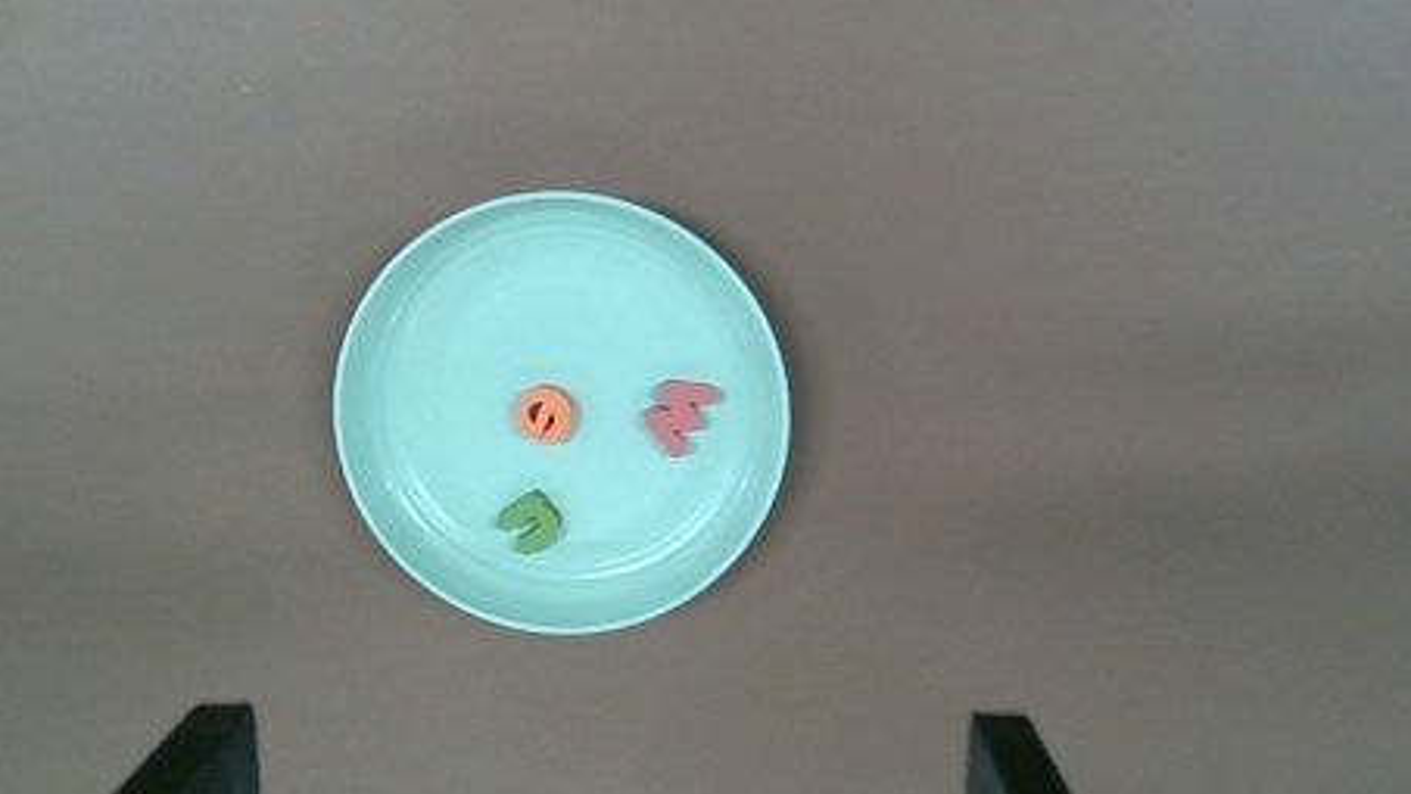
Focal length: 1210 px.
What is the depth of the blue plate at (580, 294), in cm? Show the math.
Real size ≈ 19.7 cm
Opposite edges: (334, 414), (786, 414)
Size in the image = 786 - 334 = 452 px
Distance from the camera = focal length * real size / size in the image = 1210 * 19.7 / 452 = 52.7 cm
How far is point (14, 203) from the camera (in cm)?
54.1
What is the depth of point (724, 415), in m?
0.536
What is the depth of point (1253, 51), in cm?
50.8
